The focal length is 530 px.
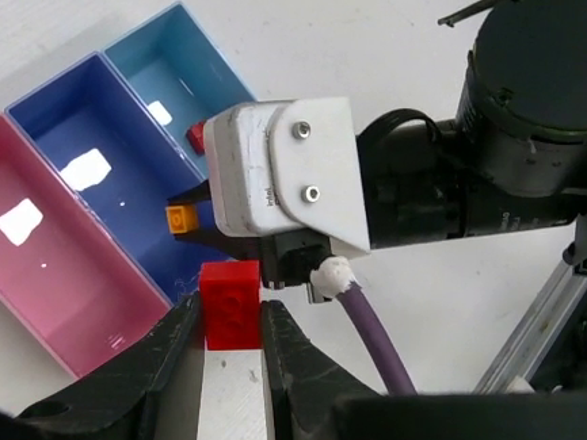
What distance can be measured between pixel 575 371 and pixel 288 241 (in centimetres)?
52.9

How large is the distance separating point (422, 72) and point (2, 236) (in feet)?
1.418

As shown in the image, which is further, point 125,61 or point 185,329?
point 125,61

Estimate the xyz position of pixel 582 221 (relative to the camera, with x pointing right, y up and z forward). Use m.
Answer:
(0.122, -0.001, 0.234)

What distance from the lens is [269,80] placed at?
485 mm

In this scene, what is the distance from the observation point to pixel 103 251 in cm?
35.7

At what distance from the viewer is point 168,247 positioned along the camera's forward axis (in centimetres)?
41.3

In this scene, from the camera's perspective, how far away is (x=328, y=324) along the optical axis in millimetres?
470

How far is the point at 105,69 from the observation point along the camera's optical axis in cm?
35.0

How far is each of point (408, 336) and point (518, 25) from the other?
0.375m

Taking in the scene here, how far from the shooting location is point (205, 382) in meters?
0.410

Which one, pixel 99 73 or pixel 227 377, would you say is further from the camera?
pixel 227 377

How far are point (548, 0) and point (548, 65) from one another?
0.074 ft

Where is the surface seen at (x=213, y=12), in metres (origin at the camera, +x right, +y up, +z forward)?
(-0.071, 0.182, 0.471)

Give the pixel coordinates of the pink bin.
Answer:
[45,271]

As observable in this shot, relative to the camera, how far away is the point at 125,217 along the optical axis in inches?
15.78

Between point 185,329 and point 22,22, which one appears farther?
point 22,22

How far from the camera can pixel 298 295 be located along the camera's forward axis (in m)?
0.460
